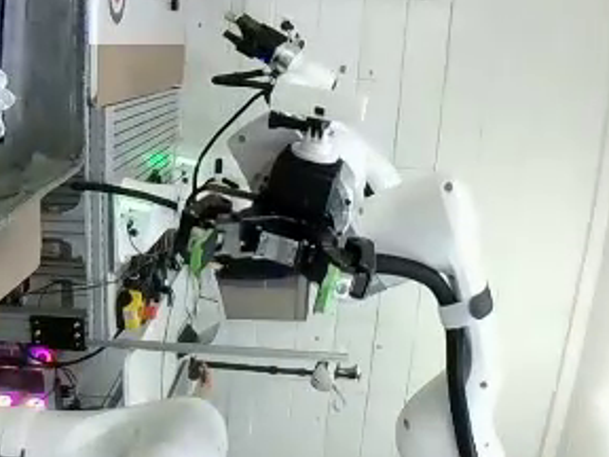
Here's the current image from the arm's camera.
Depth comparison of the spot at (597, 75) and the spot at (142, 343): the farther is the spot at (597, 75).
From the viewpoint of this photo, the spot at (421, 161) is 3.43 m away.
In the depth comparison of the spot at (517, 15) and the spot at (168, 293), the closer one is the spot at (168, 293).
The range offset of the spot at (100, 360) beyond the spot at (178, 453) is 1.30 m.
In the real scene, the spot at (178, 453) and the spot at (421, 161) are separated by 2.80 m, point to point.
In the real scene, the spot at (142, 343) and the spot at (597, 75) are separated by 2.38 m, point to point.
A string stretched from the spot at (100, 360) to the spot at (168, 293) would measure 0.39 m.
